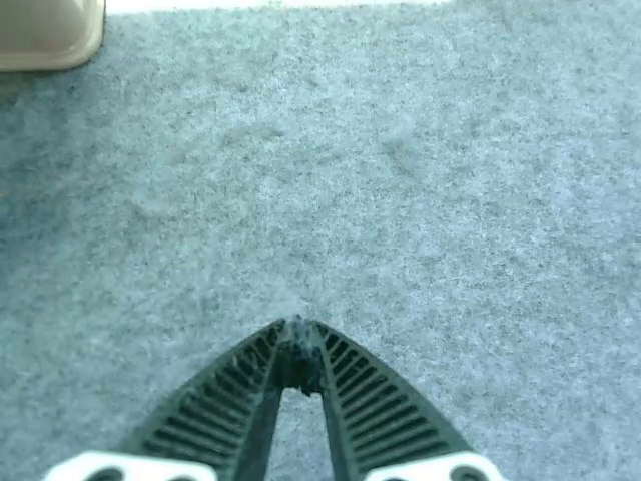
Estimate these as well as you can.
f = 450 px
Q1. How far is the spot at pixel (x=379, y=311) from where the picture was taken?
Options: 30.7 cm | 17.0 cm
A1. 17.0 cm

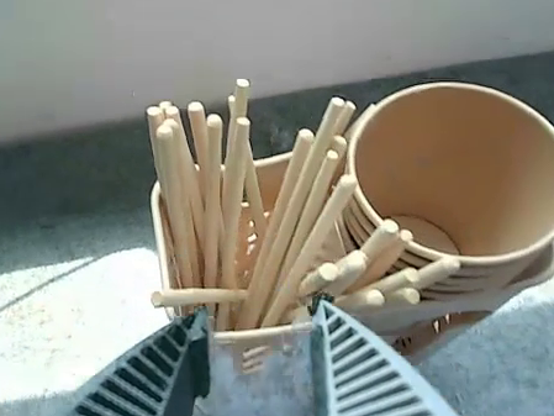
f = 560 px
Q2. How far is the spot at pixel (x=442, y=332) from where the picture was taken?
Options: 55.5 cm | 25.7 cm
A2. 25.7 cm

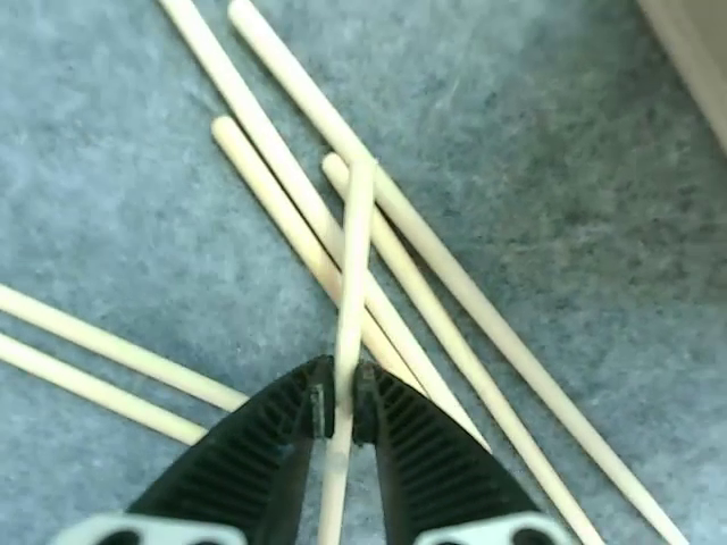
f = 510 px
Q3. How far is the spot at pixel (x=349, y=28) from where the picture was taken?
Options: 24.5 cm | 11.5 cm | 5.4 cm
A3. 11.5 cm

